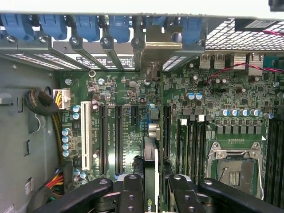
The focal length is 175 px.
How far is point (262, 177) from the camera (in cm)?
23.8
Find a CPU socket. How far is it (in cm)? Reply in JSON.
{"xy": [234, 171], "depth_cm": 23.5}
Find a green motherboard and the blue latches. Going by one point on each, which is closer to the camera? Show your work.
Green motherboard: at (120, 93), depth ≈ 22.4 cm
Blue latches: at (87, 26), depth ≈ 9.9 cm
Compare the depths: 9.9 < 22.4
Closer: blue latches
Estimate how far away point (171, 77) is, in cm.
22.4
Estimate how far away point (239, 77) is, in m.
0.226
